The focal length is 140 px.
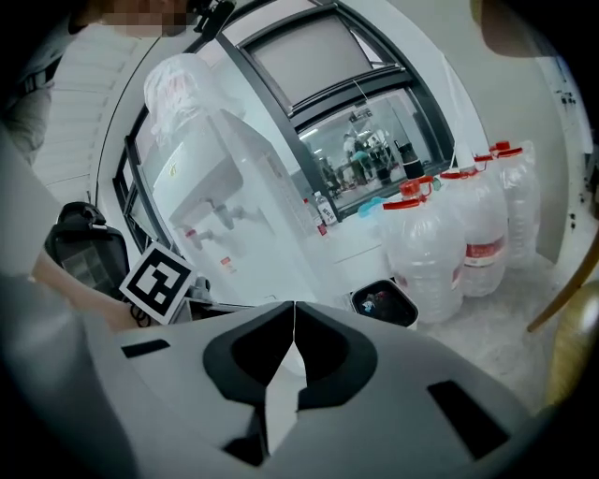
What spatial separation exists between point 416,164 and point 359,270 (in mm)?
580

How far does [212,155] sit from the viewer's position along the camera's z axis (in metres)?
0.209

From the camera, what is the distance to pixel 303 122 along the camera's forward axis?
2.247ft

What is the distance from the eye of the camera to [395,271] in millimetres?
422

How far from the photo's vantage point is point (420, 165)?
502mm

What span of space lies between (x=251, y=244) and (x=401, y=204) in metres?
0.384

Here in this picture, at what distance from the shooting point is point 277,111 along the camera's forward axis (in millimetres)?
653

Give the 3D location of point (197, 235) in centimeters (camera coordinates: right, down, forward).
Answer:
(-21.9, 0.0, 27.2)

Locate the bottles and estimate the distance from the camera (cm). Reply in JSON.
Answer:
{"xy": [426, 253], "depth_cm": 30.3}

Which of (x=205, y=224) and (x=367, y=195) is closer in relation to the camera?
(x=205, y=224)

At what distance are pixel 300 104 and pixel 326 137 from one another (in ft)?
0.884

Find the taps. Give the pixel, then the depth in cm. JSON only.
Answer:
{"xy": [220, 217], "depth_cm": 23.1}

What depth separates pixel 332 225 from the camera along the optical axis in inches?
28.79

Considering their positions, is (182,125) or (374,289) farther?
(374,289)

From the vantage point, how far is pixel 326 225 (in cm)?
73.3

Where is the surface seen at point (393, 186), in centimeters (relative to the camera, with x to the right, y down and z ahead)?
(61.1, -30.8, 75.9)

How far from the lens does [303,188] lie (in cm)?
81.7

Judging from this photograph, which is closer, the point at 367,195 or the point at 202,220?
the point at 202,220

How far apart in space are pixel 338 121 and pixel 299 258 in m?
0.994
